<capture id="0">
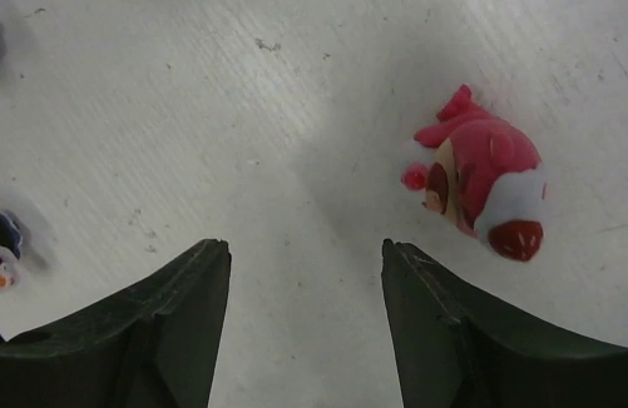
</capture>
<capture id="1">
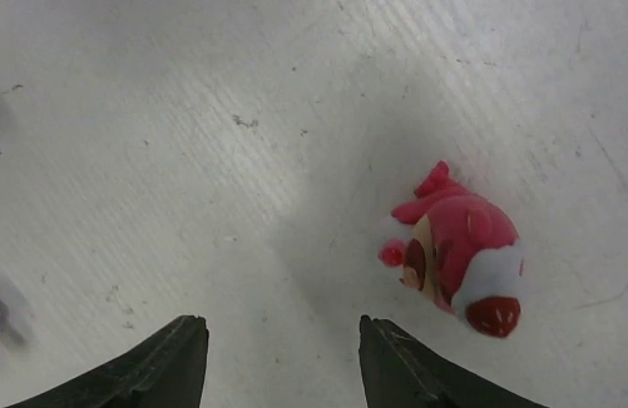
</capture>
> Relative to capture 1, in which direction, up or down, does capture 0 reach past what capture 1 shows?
Down.
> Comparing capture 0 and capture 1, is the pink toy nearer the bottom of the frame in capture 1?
Yes.
